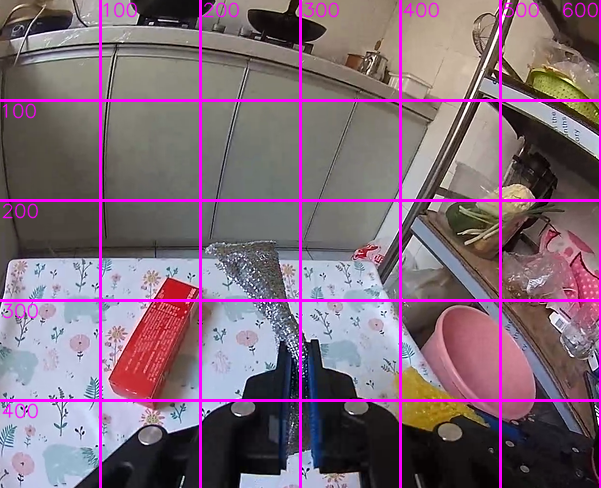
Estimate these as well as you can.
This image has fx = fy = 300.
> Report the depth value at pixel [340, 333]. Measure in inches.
13.8 inches.
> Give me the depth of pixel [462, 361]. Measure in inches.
19.7 inches.
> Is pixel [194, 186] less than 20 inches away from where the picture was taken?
No.
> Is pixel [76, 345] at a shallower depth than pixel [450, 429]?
No.
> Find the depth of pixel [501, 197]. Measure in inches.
20.9 inches.
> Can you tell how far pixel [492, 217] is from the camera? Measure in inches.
22.6 inches.
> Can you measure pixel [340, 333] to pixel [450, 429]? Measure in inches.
11.5 inches.
